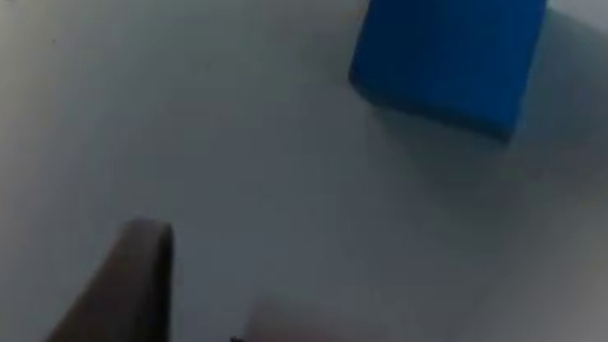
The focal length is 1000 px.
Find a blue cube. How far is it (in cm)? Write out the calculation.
Location: (446, 46)
Endpoints: (366, 13), (533, 56)
Apparent size = sqrt((533 - 366)^2 + (56 - 13)^2) = 172 px
Physical size: about 5.2 cm
Distance = focal length * physical size / apparent size = 1000 * 5.2 / 172 = 30.2 cm
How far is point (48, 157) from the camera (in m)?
0.391
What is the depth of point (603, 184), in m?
0.332
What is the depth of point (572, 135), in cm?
33.9
